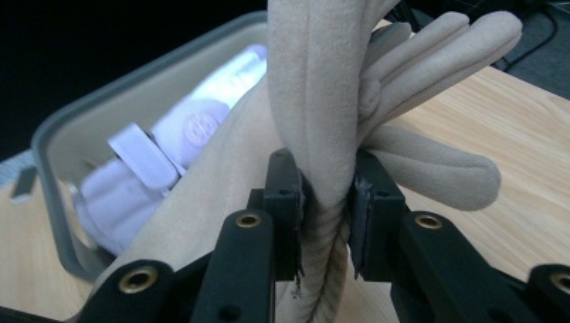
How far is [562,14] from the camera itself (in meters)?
1.479

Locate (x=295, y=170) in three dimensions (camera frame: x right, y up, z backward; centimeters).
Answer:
(0.3, -0.3, -8.5)

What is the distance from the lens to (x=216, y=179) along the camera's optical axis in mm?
124

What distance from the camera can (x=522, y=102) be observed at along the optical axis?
0.319 m

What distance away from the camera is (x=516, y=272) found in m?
0.222

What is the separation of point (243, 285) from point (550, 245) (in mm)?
277

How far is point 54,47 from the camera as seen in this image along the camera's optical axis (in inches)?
31.53

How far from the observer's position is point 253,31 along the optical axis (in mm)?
358

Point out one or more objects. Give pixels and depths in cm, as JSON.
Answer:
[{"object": "grey tray", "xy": [75, 132], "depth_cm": 29.8}, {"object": "glove", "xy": [323, 97], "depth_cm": 7.9}]

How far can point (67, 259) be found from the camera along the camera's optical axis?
0.611ft

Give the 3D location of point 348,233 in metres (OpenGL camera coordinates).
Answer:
(0.019, -0.022, -0.094)

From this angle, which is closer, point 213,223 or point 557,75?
point 213,223

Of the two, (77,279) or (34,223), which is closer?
(77,279)

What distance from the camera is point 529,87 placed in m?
0.331

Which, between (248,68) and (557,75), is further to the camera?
(557,75)

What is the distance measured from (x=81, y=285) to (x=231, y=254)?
0.282 m

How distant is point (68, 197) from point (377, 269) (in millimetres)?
252

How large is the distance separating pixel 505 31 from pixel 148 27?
922mm
